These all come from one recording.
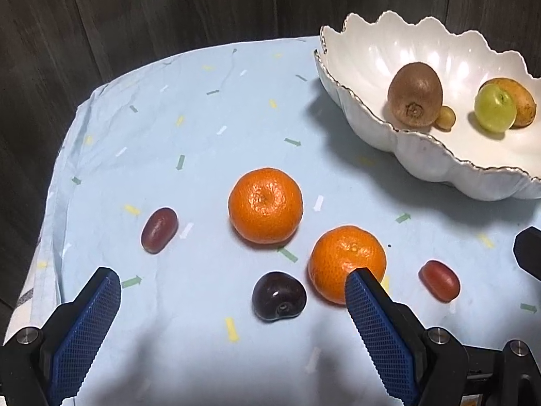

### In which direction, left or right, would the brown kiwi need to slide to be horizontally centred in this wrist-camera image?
Left.

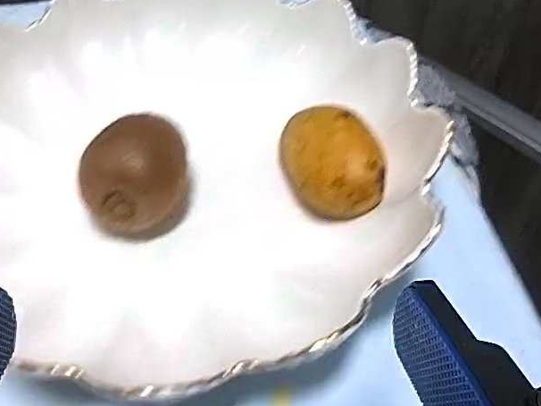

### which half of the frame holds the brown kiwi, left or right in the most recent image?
Left.

